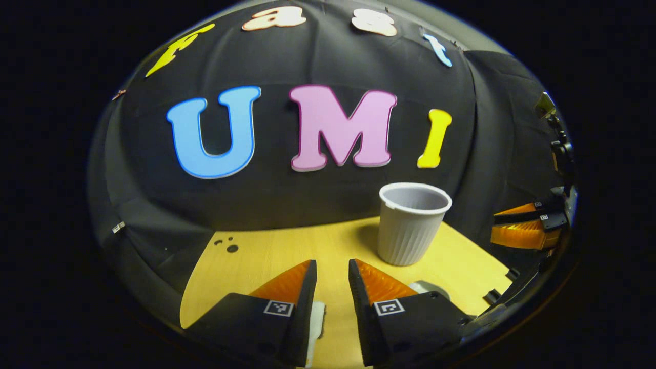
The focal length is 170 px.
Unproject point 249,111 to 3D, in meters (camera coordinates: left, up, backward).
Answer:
(0.215, 0.239, -0.372)

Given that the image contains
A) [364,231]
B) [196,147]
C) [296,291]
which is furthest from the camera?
[364,231]

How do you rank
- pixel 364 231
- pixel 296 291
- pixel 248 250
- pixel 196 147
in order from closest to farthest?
pixel 296 291 → pixel 196 147 → pixel 248 250 → pixel 364 231

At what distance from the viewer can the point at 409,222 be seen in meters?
0.354

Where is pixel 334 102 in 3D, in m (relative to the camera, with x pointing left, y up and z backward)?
(-0.023, 0.279, -0.418)

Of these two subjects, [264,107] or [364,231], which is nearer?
[264,107]

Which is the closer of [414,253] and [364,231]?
[414,253]

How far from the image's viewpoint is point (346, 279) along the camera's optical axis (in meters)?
0.402

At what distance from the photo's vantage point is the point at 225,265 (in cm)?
42.1

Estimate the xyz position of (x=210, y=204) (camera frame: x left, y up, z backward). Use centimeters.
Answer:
(41.6, -6.8, -47.8)

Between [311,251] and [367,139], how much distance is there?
467mm

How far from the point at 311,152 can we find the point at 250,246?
0.453m

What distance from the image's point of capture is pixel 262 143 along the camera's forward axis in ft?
1.415

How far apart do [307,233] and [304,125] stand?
462 millimetres

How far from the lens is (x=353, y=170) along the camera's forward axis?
0.544 meters

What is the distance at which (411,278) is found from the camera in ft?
1.208

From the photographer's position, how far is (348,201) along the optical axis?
1.992 ft

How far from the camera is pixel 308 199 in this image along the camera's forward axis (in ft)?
1.849

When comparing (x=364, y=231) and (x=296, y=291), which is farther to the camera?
(x=364, y=231)

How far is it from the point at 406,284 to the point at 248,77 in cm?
80.8

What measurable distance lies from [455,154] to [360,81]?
614mm

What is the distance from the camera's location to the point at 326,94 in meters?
0.402

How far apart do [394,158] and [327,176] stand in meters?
0.261
